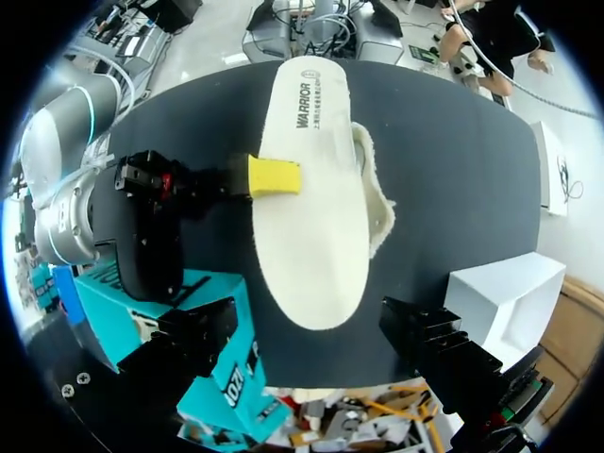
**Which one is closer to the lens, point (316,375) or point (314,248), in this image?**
point (314,248)

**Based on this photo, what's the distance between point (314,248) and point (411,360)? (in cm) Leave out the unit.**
9.7

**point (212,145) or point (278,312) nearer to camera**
point (212,145)

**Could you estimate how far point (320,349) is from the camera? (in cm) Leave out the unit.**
34.1

